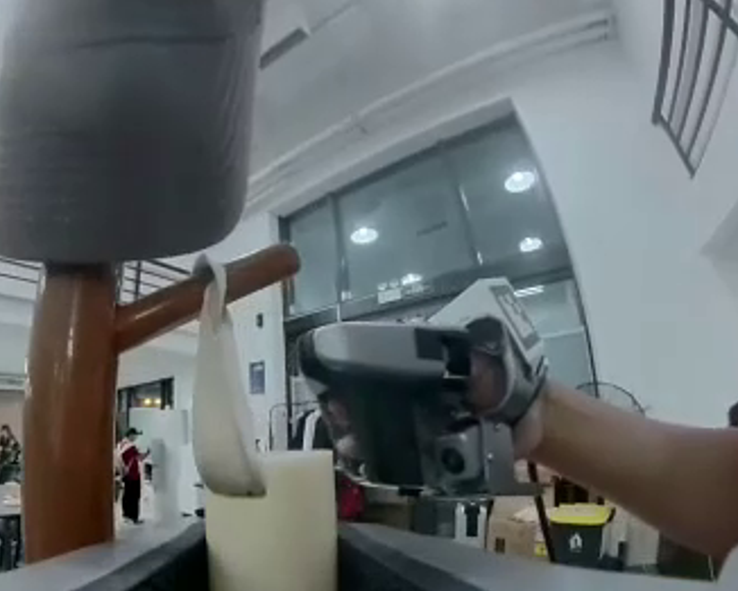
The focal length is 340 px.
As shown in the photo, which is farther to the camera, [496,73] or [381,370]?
[496,73]

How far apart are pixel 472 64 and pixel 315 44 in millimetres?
1676

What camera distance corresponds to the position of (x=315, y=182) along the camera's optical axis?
178.81 inches

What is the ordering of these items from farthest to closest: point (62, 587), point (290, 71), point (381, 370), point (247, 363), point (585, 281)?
point (247, 363), point (290, 71), point (585, 281), point (381, 370), point (62, 587)

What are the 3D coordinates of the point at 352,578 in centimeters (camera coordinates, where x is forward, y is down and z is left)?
(8.2, 8.4, 0.0)

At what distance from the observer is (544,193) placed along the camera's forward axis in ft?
12.032

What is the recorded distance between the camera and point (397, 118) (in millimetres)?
4163

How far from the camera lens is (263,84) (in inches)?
141.41

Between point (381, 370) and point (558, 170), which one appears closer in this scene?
point (381, 370)

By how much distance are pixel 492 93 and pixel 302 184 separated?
257.7cm

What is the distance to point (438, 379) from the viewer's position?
0.192 m

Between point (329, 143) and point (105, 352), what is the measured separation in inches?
181.69

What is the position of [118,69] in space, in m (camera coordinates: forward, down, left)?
(0.078, -0.073, 0.068)

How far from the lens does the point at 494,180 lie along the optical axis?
3.930m

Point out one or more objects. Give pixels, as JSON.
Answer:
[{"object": "grey cap", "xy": [121, 50]}]

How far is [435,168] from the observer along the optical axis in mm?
4257

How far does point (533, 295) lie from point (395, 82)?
9.140 ft

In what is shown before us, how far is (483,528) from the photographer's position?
2285 mm
